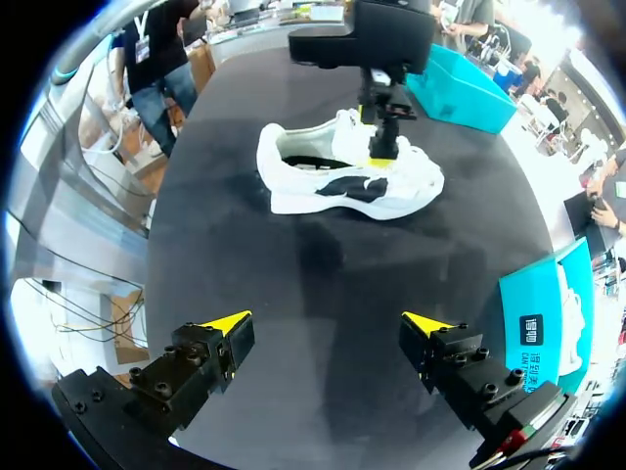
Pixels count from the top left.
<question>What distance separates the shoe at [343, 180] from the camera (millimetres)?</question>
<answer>about 247 millimetres</answer>
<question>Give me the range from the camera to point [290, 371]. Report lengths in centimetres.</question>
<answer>about 24 centimetres</answer>
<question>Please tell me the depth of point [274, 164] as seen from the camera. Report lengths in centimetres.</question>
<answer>about 23 centimetres</answer>
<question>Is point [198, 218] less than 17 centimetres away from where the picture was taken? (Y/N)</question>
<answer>N</answer>
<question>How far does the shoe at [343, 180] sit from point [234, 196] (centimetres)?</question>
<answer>about 19 centimetres</answer>
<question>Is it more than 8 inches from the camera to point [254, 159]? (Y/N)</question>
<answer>Y</answer>
